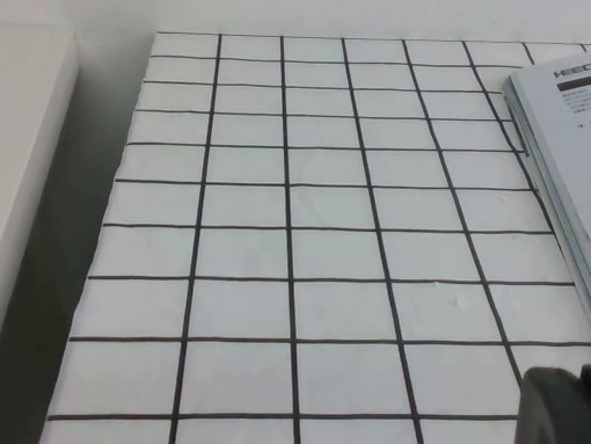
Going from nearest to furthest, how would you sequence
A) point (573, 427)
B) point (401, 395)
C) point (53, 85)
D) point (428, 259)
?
point (573, 427) < point (401, 395) < point (428, 259) < point (53, 85)

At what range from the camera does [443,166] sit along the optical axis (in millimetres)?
460

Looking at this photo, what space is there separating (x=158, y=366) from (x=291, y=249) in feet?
0.34

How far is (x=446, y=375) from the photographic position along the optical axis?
320 mm

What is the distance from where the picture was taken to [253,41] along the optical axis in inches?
23.61

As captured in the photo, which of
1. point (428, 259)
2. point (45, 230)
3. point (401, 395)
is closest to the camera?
point (401, 395)

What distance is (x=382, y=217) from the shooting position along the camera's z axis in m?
0.41

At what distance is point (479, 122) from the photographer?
508mm

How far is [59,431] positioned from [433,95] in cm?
36.9

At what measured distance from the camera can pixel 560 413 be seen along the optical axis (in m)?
0.09

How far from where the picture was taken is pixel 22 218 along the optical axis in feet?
1.40

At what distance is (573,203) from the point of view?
0.43 meters

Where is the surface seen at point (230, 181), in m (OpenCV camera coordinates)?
(-0.041, -0.025, 0.434)

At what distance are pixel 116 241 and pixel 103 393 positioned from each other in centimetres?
10.3

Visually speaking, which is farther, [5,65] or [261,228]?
[5,65]

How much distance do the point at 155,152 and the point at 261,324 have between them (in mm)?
167

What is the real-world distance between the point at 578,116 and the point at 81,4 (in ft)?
1.31

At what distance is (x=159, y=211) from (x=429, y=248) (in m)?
0.16

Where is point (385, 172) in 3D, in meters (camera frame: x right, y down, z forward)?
(0.058, -0.032, 0.451)

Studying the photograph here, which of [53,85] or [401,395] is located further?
[53,85]

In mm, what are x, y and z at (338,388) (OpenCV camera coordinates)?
(19, 75, 311)

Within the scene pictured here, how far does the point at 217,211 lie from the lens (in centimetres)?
40.9
